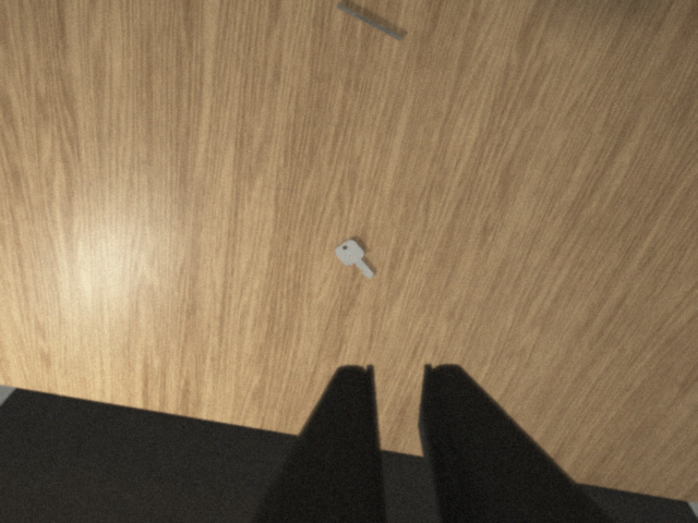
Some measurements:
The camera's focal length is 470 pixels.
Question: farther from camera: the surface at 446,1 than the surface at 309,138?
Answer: No.

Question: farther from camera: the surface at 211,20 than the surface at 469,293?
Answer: No.

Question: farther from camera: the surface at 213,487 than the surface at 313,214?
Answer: Yes.

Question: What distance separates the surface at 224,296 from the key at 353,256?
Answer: Around 12.8 cm.

